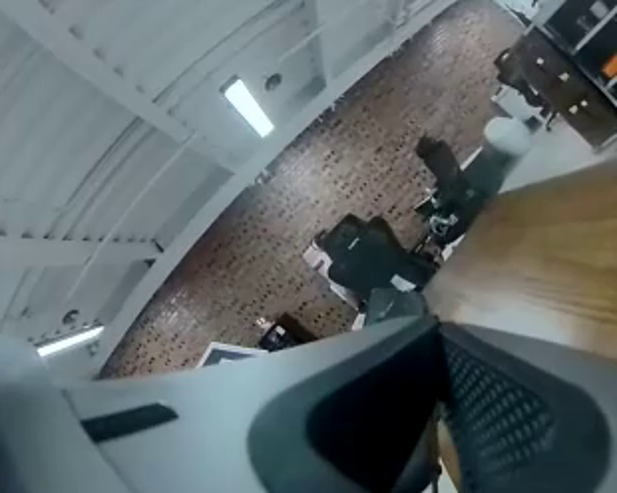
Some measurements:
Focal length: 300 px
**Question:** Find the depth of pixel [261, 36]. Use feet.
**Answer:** 7.2 feet

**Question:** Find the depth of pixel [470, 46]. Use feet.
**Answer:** 10.0 feet

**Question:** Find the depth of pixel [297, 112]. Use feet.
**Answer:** 11.2 feet

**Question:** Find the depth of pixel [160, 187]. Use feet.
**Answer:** 9.8 feet

